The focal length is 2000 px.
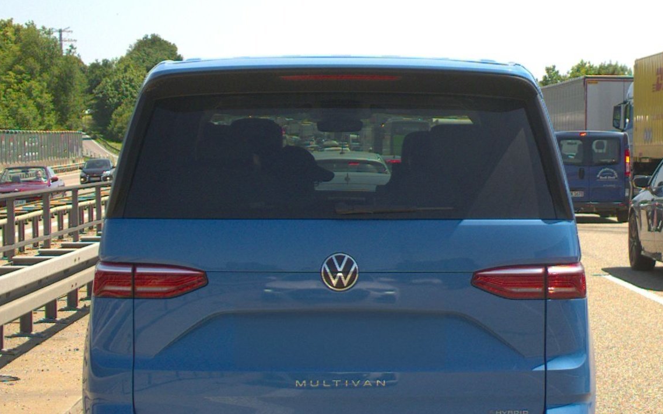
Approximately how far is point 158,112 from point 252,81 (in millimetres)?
351

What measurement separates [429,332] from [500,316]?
0.83ft

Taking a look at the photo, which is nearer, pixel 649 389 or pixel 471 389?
pixel 471 389

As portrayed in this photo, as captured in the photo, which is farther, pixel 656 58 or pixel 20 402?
pixel 656 58

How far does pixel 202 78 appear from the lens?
700 centimetres

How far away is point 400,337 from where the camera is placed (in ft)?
22.8

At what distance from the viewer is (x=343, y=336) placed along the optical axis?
701 centimetres

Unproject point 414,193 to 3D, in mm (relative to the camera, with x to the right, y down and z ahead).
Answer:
(286, -46, 6897)

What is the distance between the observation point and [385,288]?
686 cm

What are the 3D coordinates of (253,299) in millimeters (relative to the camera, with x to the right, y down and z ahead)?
(-269, 315, 6866)

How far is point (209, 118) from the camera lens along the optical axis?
704 centimetres

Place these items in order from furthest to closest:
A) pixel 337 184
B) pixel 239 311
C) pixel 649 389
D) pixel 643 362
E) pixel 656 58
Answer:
pixel 656 58 > pixel 643 362 > pixel 649 389 > pixel 337 184 > pixel 239 311

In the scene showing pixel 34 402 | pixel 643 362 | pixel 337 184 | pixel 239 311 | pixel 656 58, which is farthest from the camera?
pixel 656 58

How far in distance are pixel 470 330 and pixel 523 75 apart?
3.38 ft

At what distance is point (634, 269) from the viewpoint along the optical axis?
86.4ft

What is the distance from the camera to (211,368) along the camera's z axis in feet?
22.7

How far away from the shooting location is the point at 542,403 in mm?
6910

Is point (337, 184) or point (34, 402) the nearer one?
point (337, 184)

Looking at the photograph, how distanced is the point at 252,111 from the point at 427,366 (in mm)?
1082

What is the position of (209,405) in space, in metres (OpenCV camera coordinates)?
(-0.42, 0.68, 6.86)

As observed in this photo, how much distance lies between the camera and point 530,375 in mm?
6895

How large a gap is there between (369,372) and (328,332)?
0.66 ft

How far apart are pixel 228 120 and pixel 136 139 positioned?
329 mm
